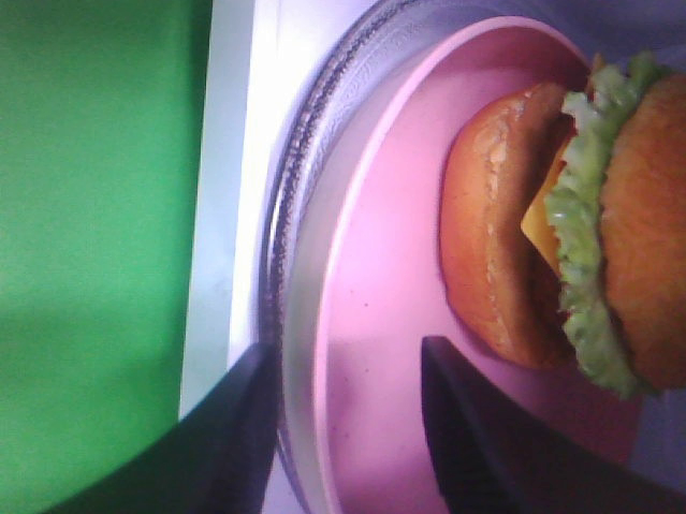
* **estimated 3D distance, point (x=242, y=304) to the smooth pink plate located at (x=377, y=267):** 5.4 centimeters
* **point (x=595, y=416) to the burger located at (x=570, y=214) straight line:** 13.8 centimeters
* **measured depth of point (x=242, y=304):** 14.2 centimeters
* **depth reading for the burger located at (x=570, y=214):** 15.7 centimeters
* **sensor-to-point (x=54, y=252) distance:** 15.5 centimeters
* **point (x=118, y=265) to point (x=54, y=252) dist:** 1.9 centimeters
